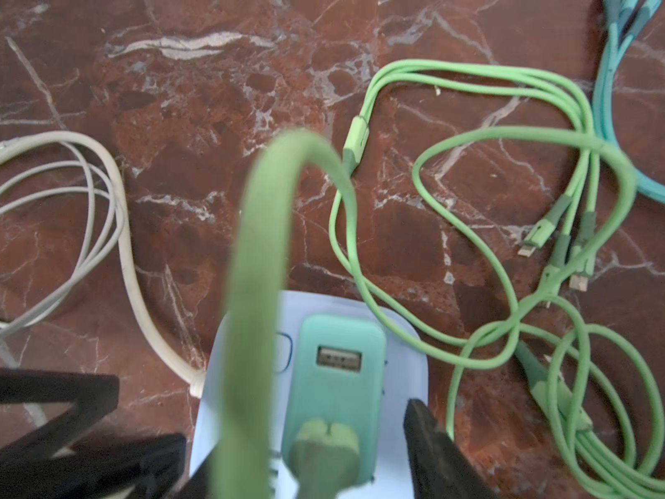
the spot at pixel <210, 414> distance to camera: 12.4 cm
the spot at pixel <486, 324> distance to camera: 14.8 cm
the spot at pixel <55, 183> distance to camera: 18.9 cm
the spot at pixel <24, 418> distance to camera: 16.1 cm
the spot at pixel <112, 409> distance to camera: 12.7 cm
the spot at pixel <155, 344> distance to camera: 15.1 cm
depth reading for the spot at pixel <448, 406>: 13.9 cm
